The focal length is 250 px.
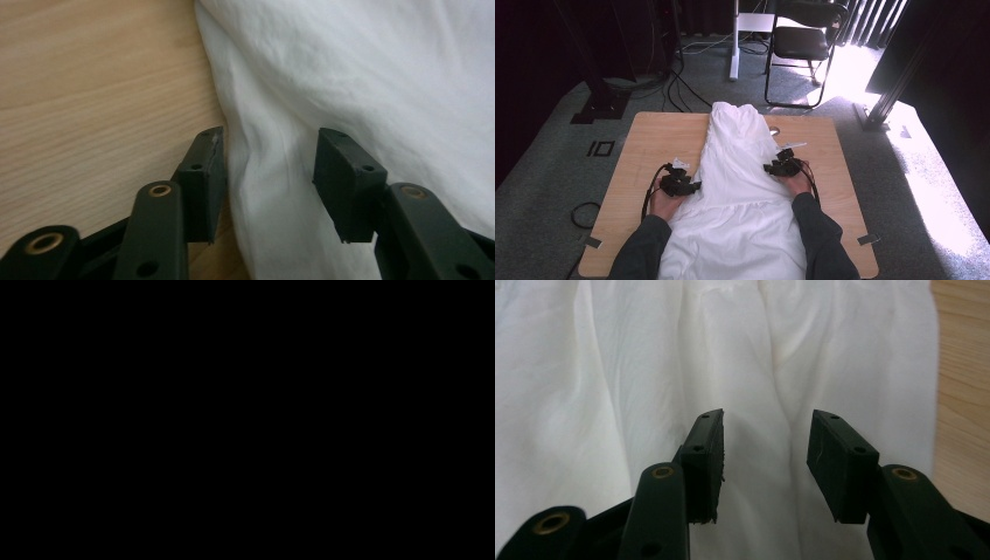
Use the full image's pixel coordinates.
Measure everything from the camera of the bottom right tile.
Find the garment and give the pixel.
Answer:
(612, 368)

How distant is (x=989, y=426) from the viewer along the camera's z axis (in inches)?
4.44

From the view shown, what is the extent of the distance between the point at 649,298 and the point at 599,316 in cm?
4.2

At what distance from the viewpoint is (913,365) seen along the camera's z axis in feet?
0.433

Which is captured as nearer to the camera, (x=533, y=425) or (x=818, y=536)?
(x=818, y=536)

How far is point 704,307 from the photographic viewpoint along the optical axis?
0.552 ft

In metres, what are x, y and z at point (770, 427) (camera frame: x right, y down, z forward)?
(0.012, 0.003, 0.108)

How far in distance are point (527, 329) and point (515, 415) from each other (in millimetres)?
83

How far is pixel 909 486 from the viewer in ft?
0.206

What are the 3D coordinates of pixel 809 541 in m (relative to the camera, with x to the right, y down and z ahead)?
(0.024, 0.042, 0.088)

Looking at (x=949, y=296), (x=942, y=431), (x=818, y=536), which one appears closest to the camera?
(x=818, y=536)

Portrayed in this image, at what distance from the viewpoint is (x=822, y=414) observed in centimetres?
9.3

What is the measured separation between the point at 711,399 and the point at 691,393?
14mm

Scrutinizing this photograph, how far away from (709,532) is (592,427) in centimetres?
10.0

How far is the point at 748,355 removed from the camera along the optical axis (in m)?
0.137

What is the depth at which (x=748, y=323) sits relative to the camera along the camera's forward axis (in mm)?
156

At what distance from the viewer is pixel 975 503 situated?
0.101 metres

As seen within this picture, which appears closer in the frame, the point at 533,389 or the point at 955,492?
the point at 955,492
